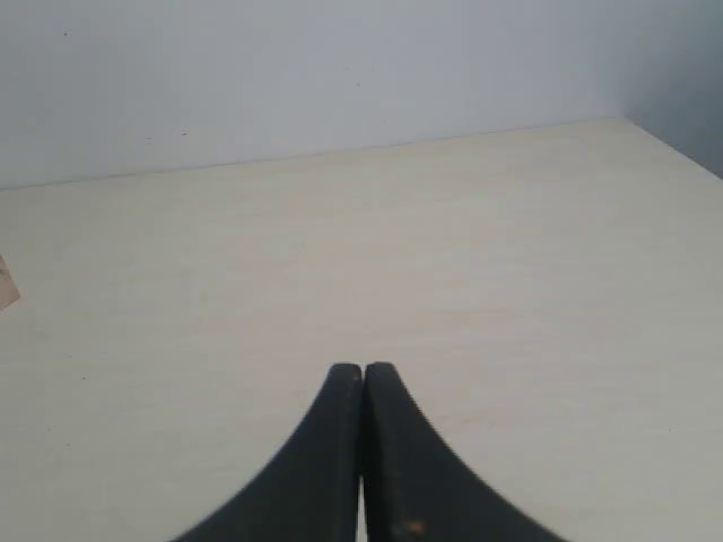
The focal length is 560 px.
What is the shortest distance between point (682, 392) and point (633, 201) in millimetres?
237

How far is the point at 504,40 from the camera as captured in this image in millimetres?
617

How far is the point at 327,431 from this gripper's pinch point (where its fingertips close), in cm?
3.4

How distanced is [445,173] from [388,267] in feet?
0.61

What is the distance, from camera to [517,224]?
509 mm

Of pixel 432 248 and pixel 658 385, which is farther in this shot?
pixel 432 248

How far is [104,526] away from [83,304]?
21.2 centimetres

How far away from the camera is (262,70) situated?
0.61 meters

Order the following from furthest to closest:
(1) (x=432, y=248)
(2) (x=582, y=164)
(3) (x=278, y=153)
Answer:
(3) (x=278, y=153) → (2) (x=582, y=164) → (1) (x=432, y=248)

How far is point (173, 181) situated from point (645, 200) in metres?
0.50

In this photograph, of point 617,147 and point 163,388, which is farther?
point 617,147

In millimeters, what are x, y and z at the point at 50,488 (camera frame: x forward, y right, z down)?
(315, -174, 134)

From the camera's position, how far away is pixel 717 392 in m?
0.33

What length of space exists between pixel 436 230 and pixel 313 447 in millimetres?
439

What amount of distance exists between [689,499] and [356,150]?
1.638 ft

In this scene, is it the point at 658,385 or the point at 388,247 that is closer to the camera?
the point at 658,385

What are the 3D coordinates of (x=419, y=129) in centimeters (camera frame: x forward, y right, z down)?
(67.2, 7.2, -14.5)

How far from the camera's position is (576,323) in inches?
15.45

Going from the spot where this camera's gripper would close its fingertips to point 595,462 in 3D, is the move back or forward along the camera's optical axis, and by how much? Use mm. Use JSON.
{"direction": "forward", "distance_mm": 181}

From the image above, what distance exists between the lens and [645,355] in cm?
36.2

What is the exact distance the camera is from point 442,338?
39.1 cm

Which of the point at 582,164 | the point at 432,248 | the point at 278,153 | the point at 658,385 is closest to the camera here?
the point at 658,385

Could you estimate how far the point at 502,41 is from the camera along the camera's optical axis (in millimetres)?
617

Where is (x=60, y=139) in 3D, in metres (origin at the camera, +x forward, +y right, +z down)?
(0.642, -0.342, -0.126)

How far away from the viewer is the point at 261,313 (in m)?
0.43

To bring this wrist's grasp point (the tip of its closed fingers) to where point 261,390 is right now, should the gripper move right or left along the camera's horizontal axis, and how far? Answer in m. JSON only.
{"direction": "left", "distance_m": 0.066}

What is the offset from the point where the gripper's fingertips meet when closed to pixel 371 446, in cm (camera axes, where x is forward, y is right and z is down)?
(-2.4, 0.0, 0.0)
